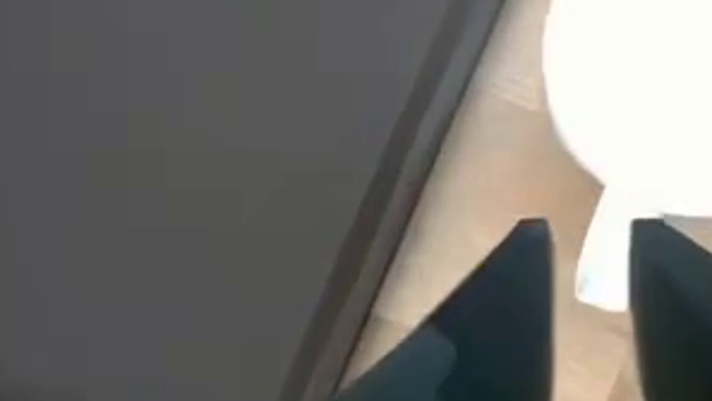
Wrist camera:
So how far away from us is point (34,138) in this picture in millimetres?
Roughly 328 millimeters
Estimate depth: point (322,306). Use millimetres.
Roughly 297 millimeters
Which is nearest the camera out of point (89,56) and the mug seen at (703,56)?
The mug seen at (703,56)
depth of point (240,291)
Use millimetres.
Roughly 307 millimeters
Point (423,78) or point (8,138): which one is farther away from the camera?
Point (8,138)
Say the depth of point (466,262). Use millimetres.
Roughly 294 millimeters
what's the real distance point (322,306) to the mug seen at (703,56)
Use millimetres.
Roughly 167 millimeters
